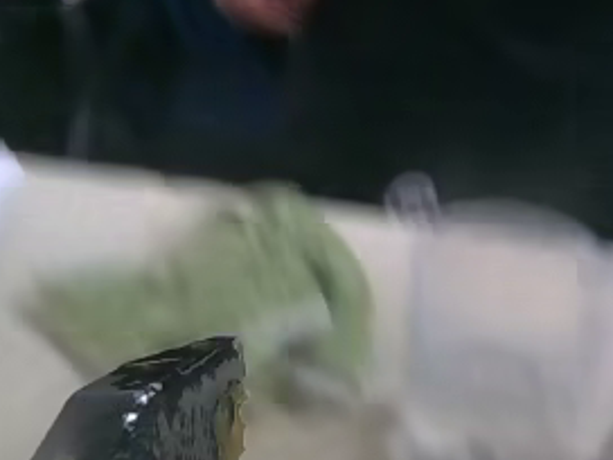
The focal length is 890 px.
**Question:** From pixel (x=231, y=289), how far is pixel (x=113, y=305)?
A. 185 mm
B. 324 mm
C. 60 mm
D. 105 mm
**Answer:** C

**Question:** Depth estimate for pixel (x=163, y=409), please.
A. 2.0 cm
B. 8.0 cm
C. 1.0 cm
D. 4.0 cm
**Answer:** B

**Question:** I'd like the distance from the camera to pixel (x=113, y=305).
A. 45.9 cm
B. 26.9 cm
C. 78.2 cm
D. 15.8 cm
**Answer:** A

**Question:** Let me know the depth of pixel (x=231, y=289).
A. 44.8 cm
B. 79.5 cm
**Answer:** A

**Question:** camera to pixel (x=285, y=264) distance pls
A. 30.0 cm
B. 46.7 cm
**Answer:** B

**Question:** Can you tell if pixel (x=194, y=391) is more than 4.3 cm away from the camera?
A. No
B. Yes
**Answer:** B

